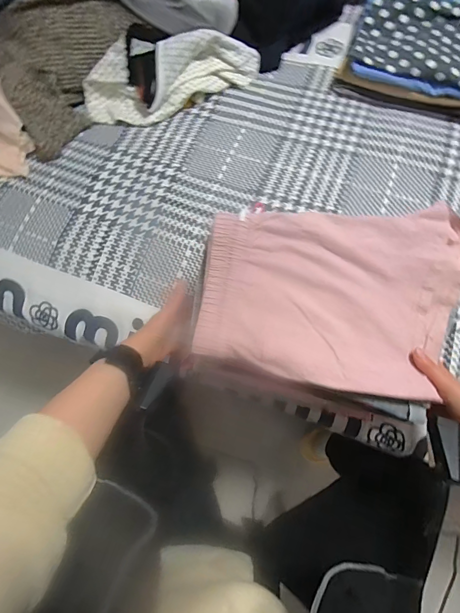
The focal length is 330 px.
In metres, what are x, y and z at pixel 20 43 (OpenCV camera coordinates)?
(-0.390, -0.489, 0.617)

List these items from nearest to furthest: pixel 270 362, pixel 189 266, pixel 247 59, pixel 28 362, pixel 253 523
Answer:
pixel 270 362 < pixel 253 523 < pixel 189 266 < pixel 247 59 < pixel 28 362

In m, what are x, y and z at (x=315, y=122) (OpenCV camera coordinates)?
(0.173, -0.370, 0.667)

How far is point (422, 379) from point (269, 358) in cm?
19.5

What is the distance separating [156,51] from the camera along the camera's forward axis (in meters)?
0.632

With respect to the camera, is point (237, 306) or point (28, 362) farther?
point (28, 362)

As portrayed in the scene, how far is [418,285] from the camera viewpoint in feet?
1.442

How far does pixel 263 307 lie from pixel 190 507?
28.9 cm

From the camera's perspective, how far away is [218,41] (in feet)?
2.103

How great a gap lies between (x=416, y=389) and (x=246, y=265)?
0.262 m

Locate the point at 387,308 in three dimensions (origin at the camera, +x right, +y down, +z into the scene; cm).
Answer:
(20.7, 0.2, 43.6)

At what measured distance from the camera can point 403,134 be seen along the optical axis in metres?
0.649

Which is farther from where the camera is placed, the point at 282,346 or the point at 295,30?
the point at 295,30

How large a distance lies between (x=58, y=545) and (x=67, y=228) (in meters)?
0.500

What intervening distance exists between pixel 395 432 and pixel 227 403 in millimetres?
268

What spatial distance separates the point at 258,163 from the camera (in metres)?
0.639

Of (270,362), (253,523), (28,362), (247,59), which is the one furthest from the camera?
(28,362)

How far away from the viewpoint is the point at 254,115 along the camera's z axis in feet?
2.233

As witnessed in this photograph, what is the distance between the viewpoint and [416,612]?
0.417 m

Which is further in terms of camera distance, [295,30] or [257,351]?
[295,30]

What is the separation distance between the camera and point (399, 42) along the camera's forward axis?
63.0cm

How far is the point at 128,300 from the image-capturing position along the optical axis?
1.888ft

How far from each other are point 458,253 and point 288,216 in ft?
0.760
